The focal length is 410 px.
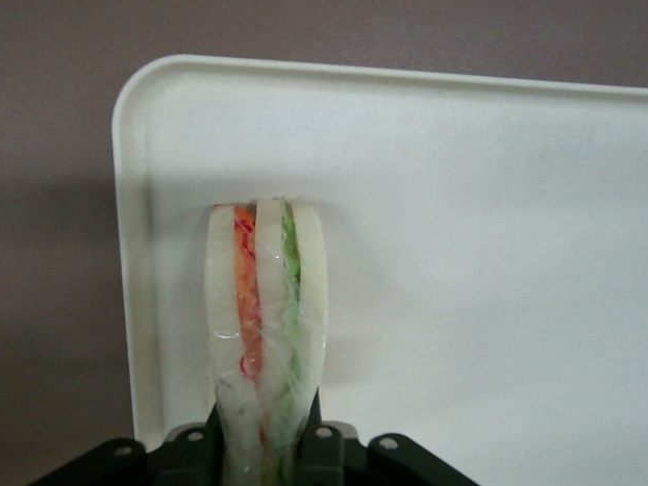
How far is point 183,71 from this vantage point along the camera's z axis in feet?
0.63

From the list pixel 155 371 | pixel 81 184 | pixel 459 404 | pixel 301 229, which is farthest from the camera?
pixel 459 404

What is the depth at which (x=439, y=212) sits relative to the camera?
21.6 centimetres

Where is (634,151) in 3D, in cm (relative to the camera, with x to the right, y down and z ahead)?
(17.0, -5.0, 22.0)

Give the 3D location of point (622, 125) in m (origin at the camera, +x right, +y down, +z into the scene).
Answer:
(0.162, -0.064, 0.218)

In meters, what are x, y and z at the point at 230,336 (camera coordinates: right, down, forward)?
(-0.031, 0.032, 0.136)

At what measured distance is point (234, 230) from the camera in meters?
0.16

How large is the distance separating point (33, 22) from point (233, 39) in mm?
89

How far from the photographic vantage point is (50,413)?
22.0cm

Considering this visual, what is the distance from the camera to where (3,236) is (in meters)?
0.20

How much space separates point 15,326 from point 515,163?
27.6 cm

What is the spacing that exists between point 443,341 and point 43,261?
21.8cm

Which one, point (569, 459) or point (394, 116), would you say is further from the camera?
point (569, 459)

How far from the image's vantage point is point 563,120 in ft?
0.70

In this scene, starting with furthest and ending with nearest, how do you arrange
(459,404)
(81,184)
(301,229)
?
(459,404), (81,184), (301,229)

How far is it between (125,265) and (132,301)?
0.77 inches

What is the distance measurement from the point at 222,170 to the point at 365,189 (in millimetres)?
73

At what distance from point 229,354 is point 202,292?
89 millimetres

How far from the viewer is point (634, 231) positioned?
0.758 ft

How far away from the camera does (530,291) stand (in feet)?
0.76

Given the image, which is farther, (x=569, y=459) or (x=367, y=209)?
(x=569, y=459)

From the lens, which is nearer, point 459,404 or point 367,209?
point 367,209

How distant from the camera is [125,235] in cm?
19.7
